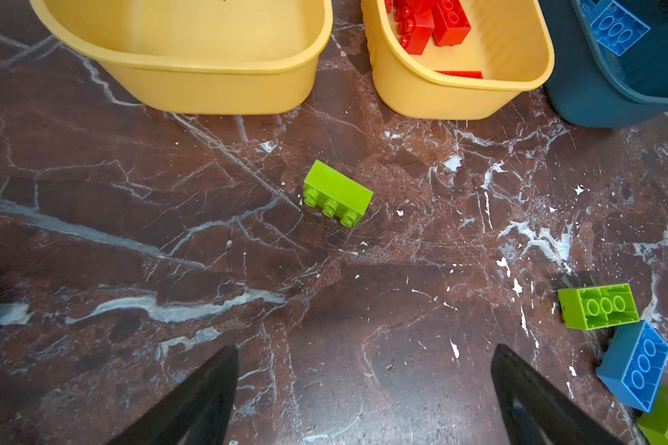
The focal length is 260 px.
1. alignment move for the teal tub at (612,106), in cm? Round it. Spell it out.
Twenty-six centimetres right, then six centimetres up.
2. Between the green brick at (597,307) and the empty yellow tub at (178,83), which sits closer to the tool tip?
The empty yellow tub.
3. Where's the blue brick at (633,368) relative to you, gripper frame, all three ways, in cm? Round it. Spell it out.
Twenty-three centimetres right, then twelve centimetres down, then eight centimetres forward.
4. How big is the sideways gap from the hand to the lime-green brick at (336,193), and which way, in cm? Round it. Spell it out.
Two centimetres left.
5. Project the fingertip-to-teal tub at (612,106) vector onto the approach axis: how long is it, in cm? Round it. Spell it out.
Twenty-two centimetres.
6. how far forward along the tool axis is the lime-green brick at (336,193) relative to the finger tips
Measure in cm. Round it. Spell it out.
Eleven centimetres.
